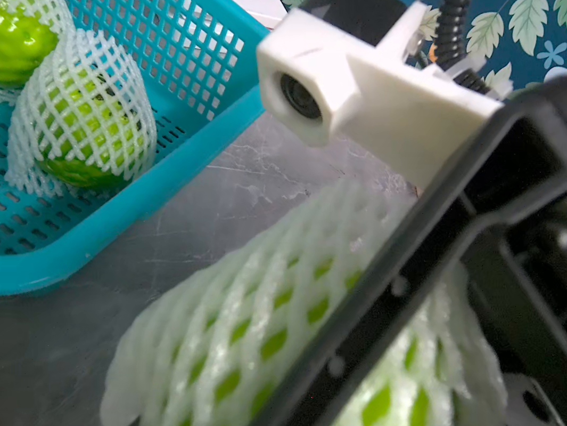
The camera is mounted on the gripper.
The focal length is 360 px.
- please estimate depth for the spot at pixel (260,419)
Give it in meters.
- Somewhere near 0.055 meters.
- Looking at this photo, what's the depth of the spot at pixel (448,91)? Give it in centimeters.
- The camera is 9.5 centimeters from the spot at pixel (448,91).
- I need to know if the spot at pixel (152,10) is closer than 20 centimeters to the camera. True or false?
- false
